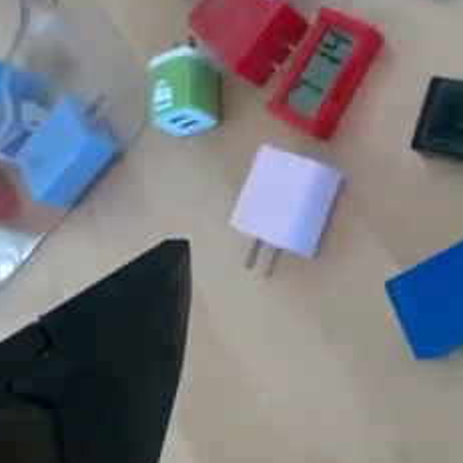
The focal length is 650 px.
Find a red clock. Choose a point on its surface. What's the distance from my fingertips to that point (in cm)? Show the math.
Where the fingertips would meet: pixel (348, 268), depth ~ 10.9 cm
Red clock: pixel (343, 41), depth ~ 33.2 cm
Forward = object depth - fingertip depth = 33.2 - 10.9 = 22.3 cm
Right of the fingertips ~ 1.9 cm
Down from the fingertips ~ -7.8 cm
Total distance = sqrt(forward**2 + right**2 + down**2) = sqrt(22.3**2 + 1.9**2 + (-7.8)**2) = 23.7 cm
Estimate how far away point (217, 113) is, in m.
0.37
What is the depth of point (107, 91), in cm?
42.9
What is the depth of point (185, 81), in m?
0.36
